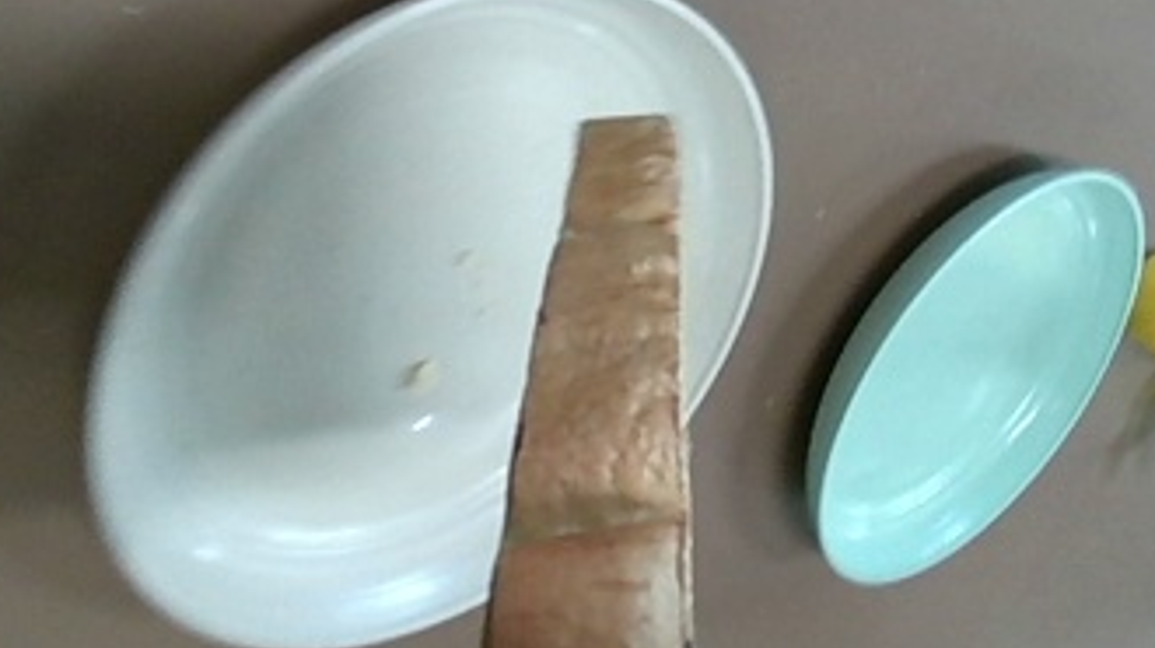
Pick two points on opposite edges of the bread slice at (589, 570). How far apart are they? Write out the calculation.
True size: about 1.8 cm
Edges: (498, 570), (687, 570)
Size in the image = 687 - 498 = 189 px
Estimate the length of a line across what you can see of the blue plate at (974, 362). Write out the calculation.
True size: about 19.5 cm
Edges: (826, 553), (1116, 180)
Size in the image = sqrt((1116 - 826)^2 + (553 - 180)^2) = 472 px
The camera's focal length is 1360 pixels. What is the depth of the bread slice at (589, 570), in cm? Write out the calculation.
Distance from the camera = focal length * true size / size in the image = 1360 * 1.8 / 189 = 13.0 cm
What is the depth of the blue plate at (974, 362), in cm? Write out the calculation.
Distance from the camera = focal length * true size / size in the image = 1360 * 19.5 / 472 = 56.2 cm
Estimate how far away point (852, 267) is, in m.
0.504
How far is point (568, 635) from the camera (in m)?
0.121
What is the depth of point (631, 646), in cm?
12.1
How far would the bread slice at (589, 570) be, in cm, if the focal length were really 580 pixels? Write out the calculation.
Distance from the camera = focal length * true size / size in the image = 580 * 1.8 / 189 = 5.5 cm
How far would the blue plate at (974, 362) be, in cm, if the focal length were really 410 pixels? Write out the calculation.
Distance from the camera = focal length * true size / size in the image = 410 * 19.5 / 472 = 16.9 cm
